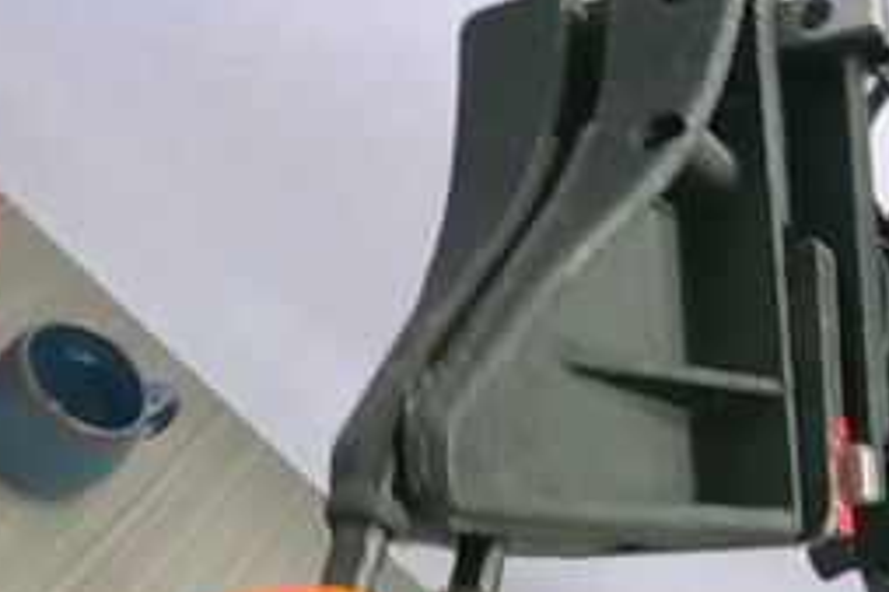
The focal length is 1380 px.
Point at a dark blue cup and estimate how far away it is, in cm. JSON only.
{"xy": [68, 404], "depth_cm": 75.1}
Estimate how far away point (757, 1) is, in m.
0.225
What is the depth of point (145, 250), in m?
0.906
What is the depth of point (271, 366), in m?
0.912
